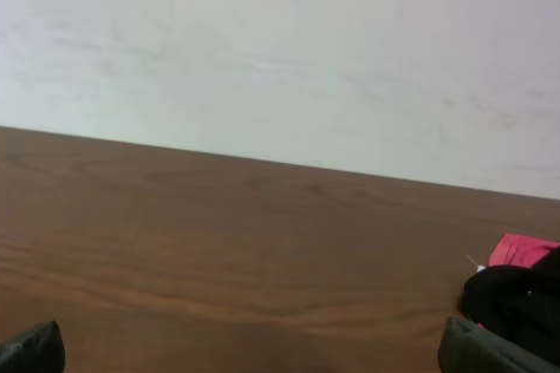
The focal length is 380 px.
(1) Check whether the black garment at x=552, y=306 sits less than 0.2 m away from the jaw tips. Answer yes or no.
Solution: No.
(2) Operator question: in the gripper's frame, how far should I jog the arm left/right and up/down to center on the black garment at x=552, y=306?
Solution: 0.259 m right, then 0.138 m down.
